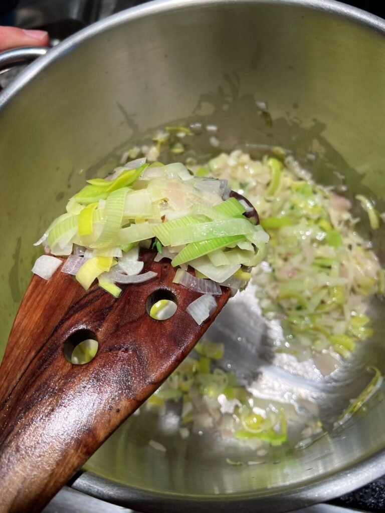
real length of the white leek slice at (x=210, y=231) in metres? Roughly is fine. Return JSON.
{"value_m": 0.03}

